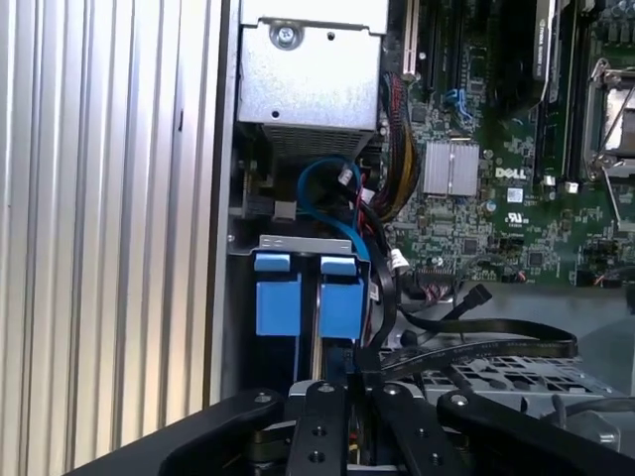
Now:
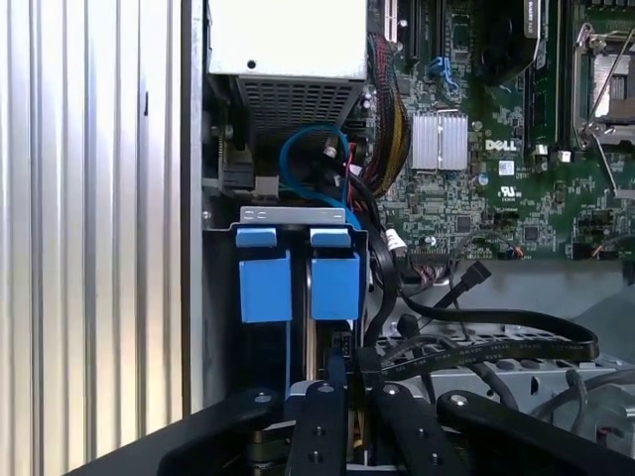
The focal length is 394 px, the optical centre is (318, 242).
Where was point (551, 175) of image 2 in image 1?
[559, 203]
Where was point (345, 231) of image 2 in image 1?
[352, 261]
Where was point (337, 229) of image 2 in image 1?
[345, 258]
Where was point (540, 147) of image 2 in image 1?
[548, 178]
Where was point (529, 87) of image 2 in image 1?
[541, 119]
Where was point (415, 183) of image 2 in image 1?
[425, 206]
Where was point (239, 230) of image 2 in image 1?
[258, 256]
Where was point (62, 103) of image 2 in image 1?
[106, 118]
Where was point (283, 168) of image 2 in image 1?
[300, 194]
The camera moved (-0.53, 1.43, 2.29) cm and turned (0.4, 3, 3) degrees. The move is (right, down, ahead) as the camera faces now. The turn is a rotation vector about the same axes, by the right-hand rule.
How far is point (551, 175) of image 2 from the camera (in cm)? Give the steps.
Same point in image 1: (559, 203)
Lens distortion: small
With the camera's turn undone = (559, 203) rotated by (-0.4, -3, -3) degrees = (529, 195)
Disparity in x = 529 - 551 = -22 px
Pixels from centre = 529 - 318 = 211 px
Depth = (focal length * move right - pixels from centre * move ahead) / disparity = (394 * (-0.53) - 211 * 2.29) / (-22) = (-208.82 - 483.19) / (-22) = -692.01 / (-22) = 31.5 cm
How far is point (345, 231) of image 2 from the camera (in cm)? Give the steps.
Same point in image 1: (352, 261)
Lens distortion: small
With the camera's turn undone = (352, 261) rotated by (-0.4, -3, -3) degrees = (332, 262)
Disparity in y = 262 - 231 = 31 px
Pixels from centre = 262 - 242 = 20 px
Depth = (focal length * move down - pixels from centre * move ahead) / disparity = (394 * 1.43 - 20 * 2.29) / 31 = (563.42 - 45.8) / 31 = 517.62 / 31 = 16.7 cm
